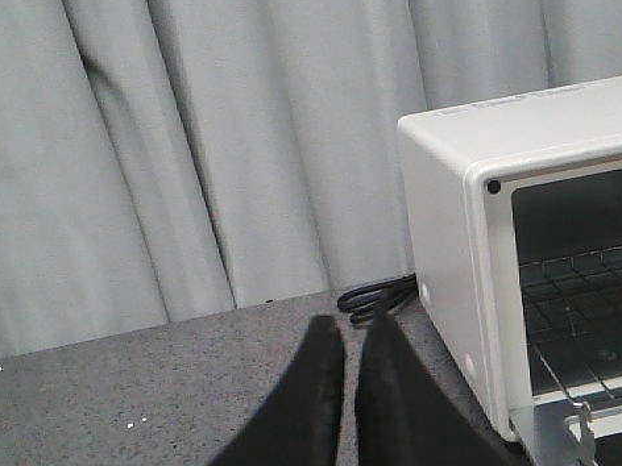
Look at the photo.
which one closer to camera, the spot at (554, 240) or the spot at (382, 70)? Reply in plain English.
The nearer to the camera, of the spot at (554, 240) and the spot at (382, 70), is the spot at (554, 240).
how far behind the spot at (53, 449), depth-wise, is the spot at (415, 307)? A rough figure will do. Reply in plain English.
Seen from the camera, the spot at (415, 307) lies further off than the spot at (53, 449) by about 10 cm.
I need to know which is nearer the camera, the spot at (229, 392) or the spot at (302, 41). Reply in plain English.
The spot at (229, 392) and the spot at (302, 41) differ in depth, and the closer of them is the spot at (229, 392).
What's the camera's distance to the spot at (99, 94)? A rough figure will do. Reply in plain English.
The photo places the spot at (99, 94) at a depth of 66 cm.
